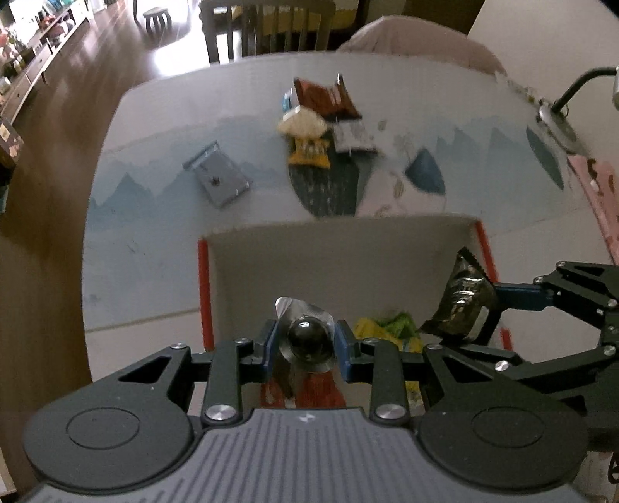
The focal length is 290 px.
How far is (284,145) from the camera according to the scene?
0.407m

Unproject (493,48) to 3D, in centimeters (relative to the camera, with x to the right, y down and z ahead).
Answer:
(79.5, -89.3, 78.5)

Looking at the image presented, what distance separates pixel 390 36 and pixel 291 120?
1.974 feet

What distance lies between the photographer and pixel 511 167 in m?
0.457

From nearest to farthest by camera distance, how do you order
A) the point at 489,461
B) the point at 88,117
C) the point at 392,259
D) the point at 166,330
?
the point at 489,461
the point at 166,330
the point at 392,259
the point at 88,117

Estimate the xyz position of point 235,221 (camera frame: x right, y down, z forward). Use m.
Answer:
(-0.088, -0.047, 0.357)

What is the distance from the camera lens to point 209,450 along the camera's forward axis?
48 millimetres

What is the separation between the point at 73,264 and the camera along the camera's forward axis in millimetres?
1044

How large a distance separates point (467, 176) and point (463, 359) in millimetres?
448

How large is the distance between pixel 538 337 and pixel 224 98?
0.665m

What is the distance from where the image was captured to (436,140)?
449 millimetres

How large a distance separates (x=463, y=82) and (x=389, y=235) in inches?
22.63

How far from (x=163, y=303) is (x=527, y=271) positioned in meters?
0.543

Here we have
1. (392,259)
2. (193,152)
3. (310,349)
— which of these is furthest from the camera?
(193,152)

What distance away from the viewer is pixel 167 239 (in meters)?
0.340

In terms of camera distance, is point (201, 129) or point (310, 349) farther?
point (201, 129)

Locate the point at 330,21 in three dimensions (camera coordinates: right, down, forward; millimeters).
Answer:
(80, -773, 708)

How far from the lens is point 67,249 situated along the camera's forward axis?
1.060 metres

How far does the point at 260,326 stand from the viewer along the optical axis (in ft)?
1.030

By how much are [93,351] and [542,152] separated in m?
0.958

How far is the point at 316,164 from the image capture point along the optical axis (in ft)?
1.241

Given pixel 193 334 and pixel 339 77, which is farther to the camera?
pixel 339 77

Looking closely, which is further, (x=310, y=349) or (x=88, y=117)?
(x=88, y=117)
